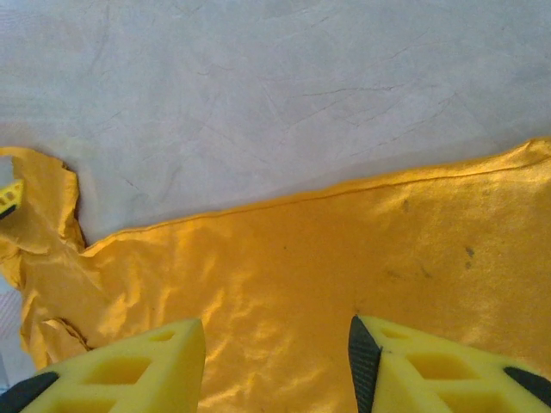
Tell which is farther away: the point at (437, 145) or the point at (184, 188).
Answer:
point at (184, 188)
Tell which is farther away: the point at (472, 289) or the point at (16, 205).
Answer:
point at (16, 205)
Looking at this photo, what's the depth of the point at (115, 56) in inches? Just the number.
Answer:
10.6
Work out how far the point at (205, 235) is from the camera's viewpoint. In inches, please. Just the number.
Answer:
9.6
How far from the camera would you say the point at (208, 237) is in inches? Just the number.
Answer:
9.6
